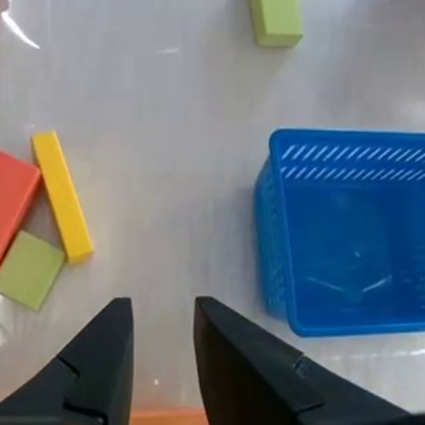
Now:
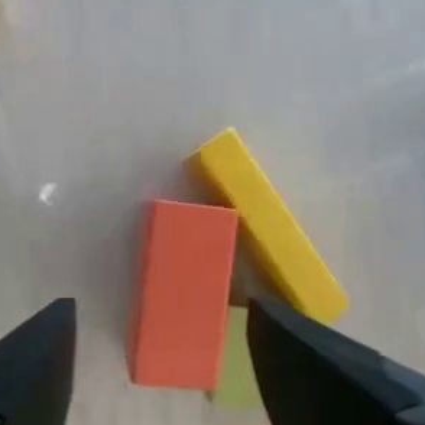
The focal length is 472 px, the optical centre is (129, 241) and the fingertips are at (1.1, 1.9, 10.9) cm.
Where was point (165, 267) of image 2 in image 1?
out of view
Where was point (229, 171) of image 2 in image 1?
[43, 150]
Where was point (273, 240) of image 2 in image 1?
[56, 196]
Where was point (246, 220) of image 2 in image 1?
[44, 179]
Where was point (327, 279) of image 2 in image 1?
[82, 229]
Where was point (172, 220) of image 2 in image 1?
[0, 161]
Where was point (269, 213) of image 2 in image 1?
[59, 179]
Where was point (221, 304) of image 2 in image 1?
[12, 216]
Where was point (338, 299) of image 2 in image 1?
[86, 243]
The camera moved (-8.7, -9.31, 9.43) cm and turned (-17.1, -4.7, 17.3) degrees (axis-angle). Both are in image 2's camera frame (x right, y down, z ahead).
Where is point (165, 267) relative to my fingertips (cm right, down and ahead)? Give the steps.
Match in image 1: out of view, so can't triangulate
Depth ≈ 15.4 cm
Right of the camera = (x - centre x) · depth / focal length = (165 - 129) · 15.4 / 472 = 1.2 cm
Down from the camera = (y - centre y) · depth / focal length = (267 - 241) · 15.4 / 472 = 0.8 cm
Offset = (right, down, depth) - fingertips = (1.2, 0.8, 15.4) - (1.1, 1.9, 10.9) = (0.1, -1.1, 4.5) cm
Between the fingers? no
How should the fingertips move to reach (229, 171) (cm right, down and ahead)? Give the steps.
Match in image 1: (43, 150)
Lens distortion: small
Without the rotation = (43, 150) rotated by (17.1, 4.7, -17.3) degrees = (28, 23)
Parallax in x = 28 - 229 = -201 px
Pixels from centre = 28 - 129 = -101 px
Depth = (focal length · move right - pixels from centre · move ahead) / parallax = (472 · (-8.7) - (-101) · 9.43) / (-201) = (-4106.4 - (-952.43)) / (-201) = -3153.97 / (-201) = 15.7 cm
Right of the camera = (x - centre x) · depth / focal length = (229 - 129) · 15.7 / 472 = 3.3 cm
Down from the camera = (y - centre y) · depth / focal length = (171 - 241) · 15.7 / 472 = -2.3 cm
Offset = (right, down, depth) - fingertips = (3.3, -2.3, 15.7) - (1.1, 1.9, 10.9) = (2.2, -4.2, 4.8) cm
Between the fingers? no
